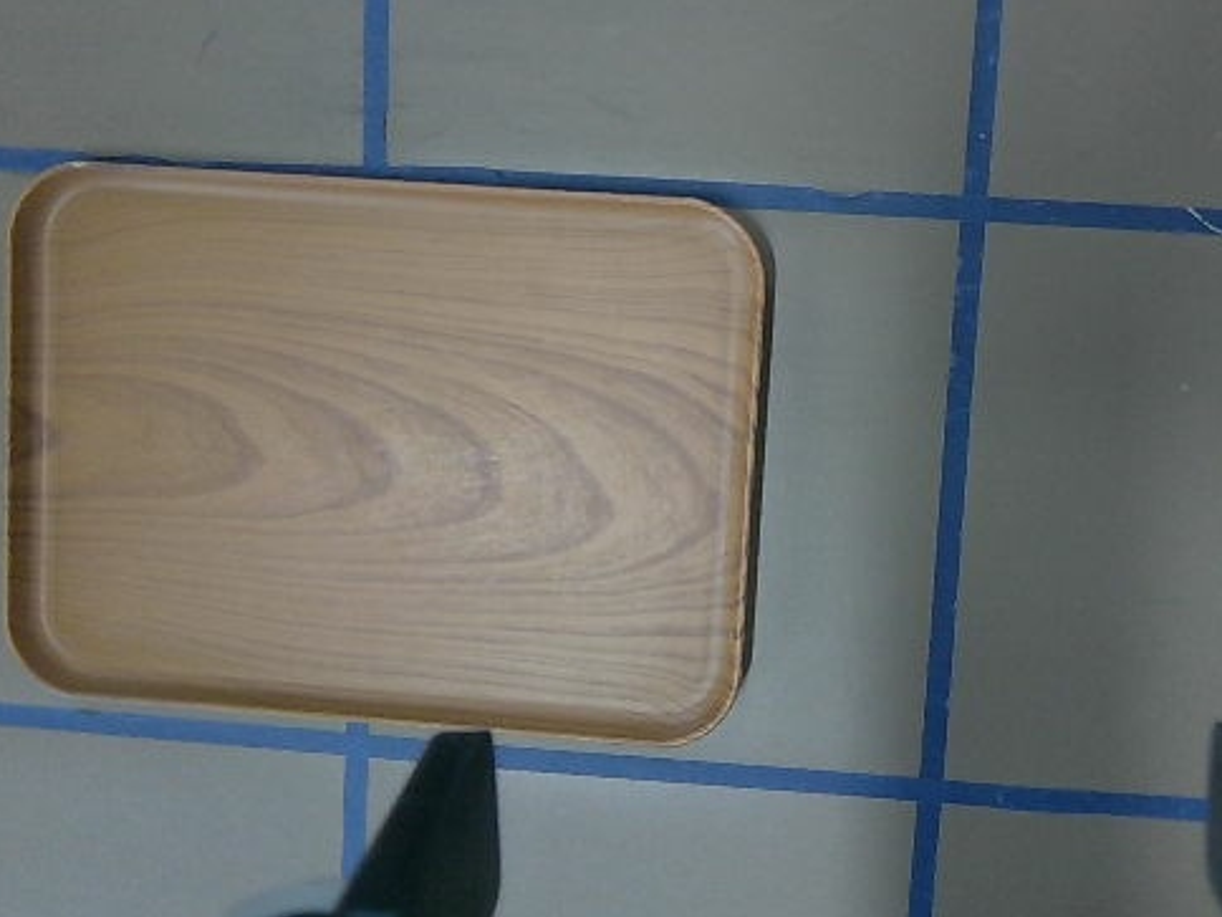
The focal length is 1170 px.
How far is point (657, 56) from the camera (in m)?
0.472
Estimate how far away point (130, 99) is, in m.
0.483
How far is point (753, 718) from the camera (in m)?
0.491
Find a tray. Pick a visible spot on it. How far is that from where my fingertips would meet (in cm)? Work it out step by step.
Where the fingertips would meet: pixel (845, 758), depth ≈ 16.0 cm
Tray: pixel (385, 445), depth ≈ 48.8 cm
Forward = object depth - fingertip depth = 48.8 - 16.0 = 32.8 cm
Right of the fingertips ≈ -16.6 cm
Down from the fingertips ≈ -1.2 cm
Distance = √(forward² + right² + down²) = √(32.8² + (-16.6)² + (-1.2)²) = 36.8 cm
